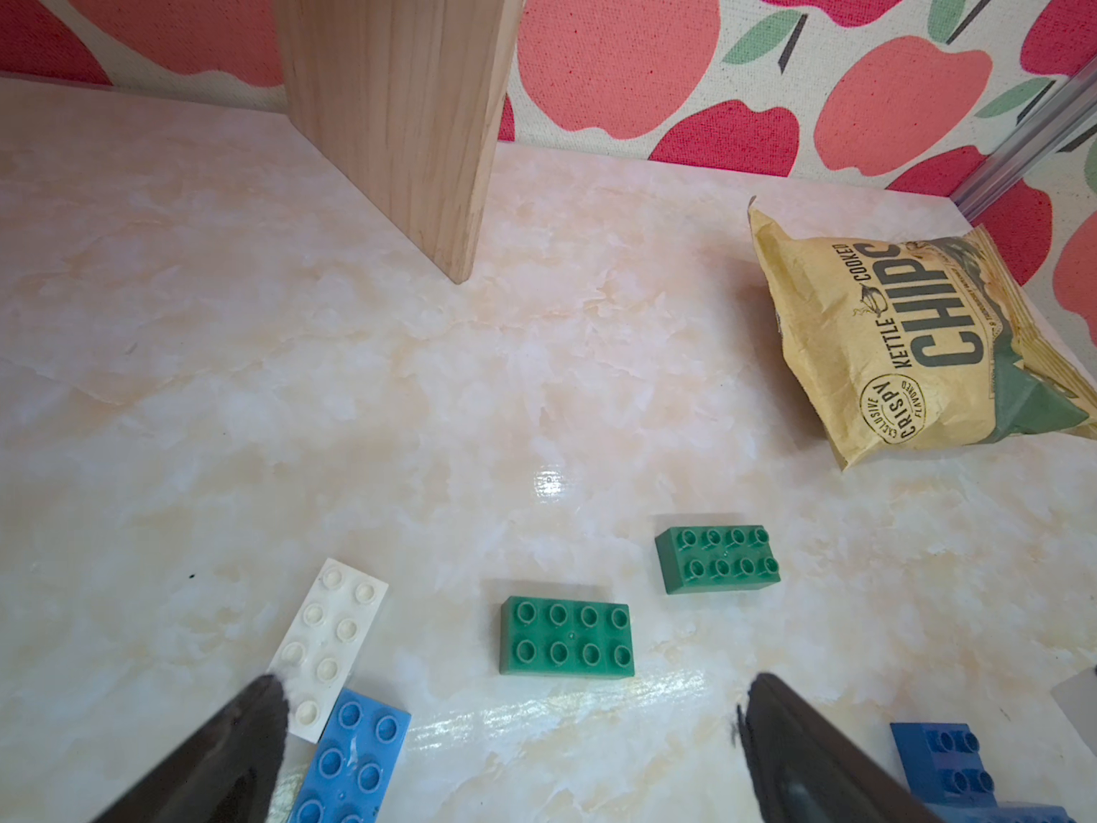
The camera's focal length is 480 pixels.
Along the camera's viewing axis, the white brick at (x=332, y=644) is 21.1 cm out.
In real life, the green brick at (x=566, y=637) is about 6.6 cm long.
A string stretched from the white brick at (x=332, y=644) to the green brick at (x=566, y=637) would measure 10.7 cm.
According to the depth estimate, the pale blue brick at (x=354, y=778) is 19.0 cm from the camera.
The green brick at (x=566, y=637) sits 23.5 cm from the camera.
